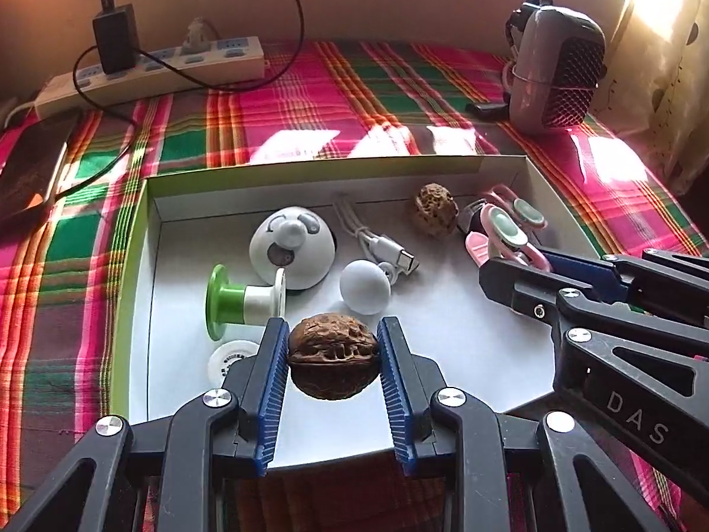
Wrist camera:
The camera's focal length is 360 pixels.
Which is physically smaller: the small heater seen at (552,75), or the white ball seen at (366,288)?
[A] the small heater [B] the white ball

B

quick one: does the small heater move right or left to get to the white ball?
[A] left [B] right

A

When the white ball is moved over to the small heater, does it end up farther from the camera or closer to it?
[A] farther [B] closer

A

